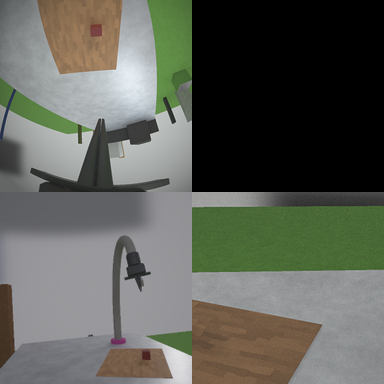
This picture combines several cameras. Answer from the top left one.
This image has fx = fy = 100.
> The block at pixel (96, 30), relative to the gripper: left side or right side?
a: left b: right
a
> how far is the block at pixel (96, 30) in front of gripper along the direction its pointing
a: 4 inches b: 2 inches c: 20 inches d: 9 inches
d
